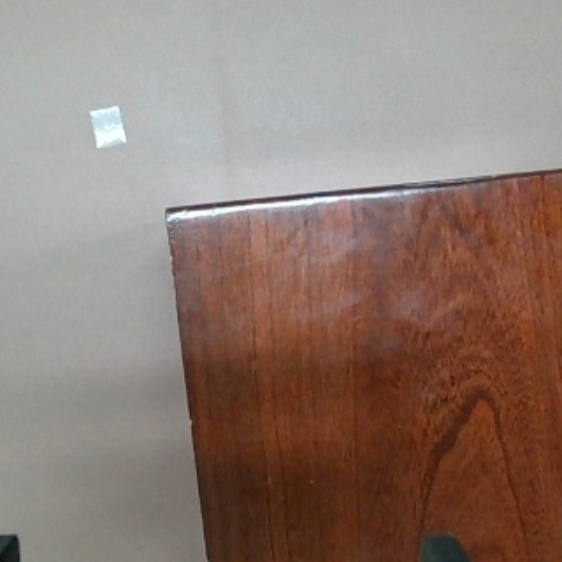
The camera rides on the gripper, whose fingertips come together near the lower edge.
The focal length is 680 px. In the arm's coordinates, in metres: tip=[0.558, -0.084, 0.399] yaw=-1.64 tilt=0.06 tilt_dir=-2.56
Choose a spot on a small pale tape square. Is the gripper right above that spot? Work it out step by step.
Small pale tape square: pixel (109, 129)
Where the gripper would land: (231, 370)
Offset right in the image ≈ -0.097 m
Offset up in the image ≈ 0.149 m
Image right, in the arm's axes = (cos(yaw), sin(yaw)) = (cos(-1.64), sin(-1.64)) = (-0.069, -0.998)
Image up, in the arm's axes = (-sin(yaw), cos(yaw)) = (0.998, -0.069)
Move = offset right * image right + offset up * image up = -0.097 * (-0.069, -0.998) + 0.149 * (0.998, -0.069) = (0.155, 0.087) m
Goal = tip + move = (0.558, -0.084) + (0.155, 0.087) = (0.713, 0.003) m
Length of the move = sqrt(0.155^2 + 0.087^2) = 0.178 m
Lined up (within 0.02 m)? 0.178 >= 0.02, so no
